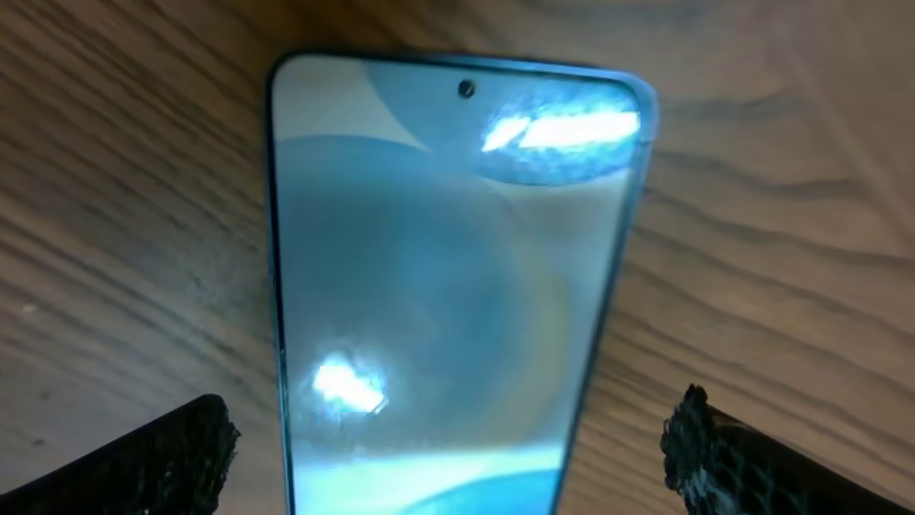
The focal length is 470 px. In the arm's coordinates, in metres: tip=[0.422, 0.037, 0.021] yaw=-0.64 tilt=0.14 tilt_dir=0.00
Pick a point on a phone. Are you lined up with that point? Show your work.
Phone: pixel (451, 272)
Going straight down, the gripper lands at: (444, 359)
Error right in the picture ≈ 0.001 m
Error up in the picture ≈ 0.023 m
Picture right, in the arm's axes = (cos(yaw), sin(yaw)) = (cos(-0.64), sin(-0.64)) = (0.802, -0.597)
Picture up, in the arm's axes = (-sin(yaw), cos(yaw)) = (0.597, 0.802)
Move = error right × picture right + error up × picture up = 0.001 × (0.802, -0.597) + 0.023 × (0.597, 0.802) = (0.015, 0.018) m
Target = tip + move = (0.422, 0.037) + (0.015, 0.018) = (0.437, 0.055) m
Length of the move = √(0.015² + 0.018²) = 0.023 m
Lined up (within 0.02 m)? 0.023 ≥ 0.02, so no
